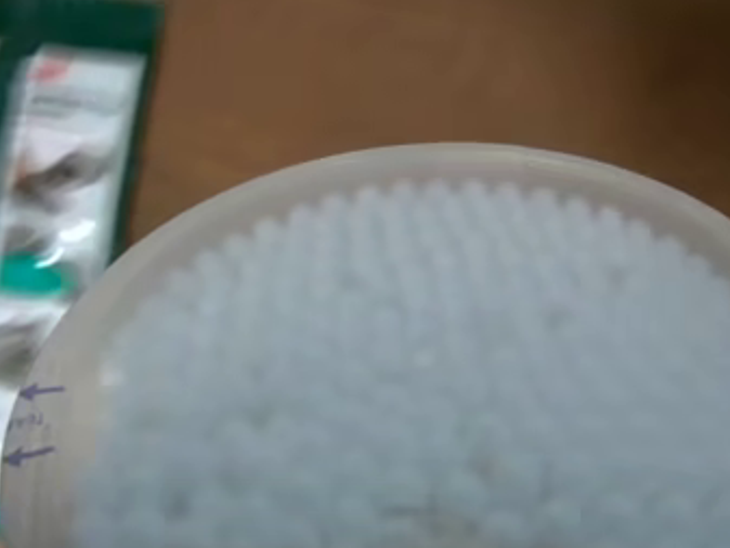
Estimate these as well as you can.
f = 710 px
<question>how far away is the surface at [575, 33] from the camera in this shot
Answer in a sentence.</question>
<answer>It's roughly 0.369 metres from the lens.</answer>
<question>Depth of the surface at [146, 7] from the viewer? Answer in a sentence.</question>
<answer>It's about 0.404 metres away.</answer>
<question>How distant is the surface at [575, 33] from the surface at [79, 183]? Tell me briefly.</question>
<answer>Roughly 0.278 metres in a straight line.</answer>
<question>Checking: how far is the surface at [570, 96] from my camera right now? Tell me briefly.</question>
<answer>Roughly 0.367 metres from the viewpoint.</answer>
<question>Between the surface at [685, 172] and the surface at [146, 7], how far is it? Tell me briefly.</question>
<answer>Roughly 0.307 metres.</answer>
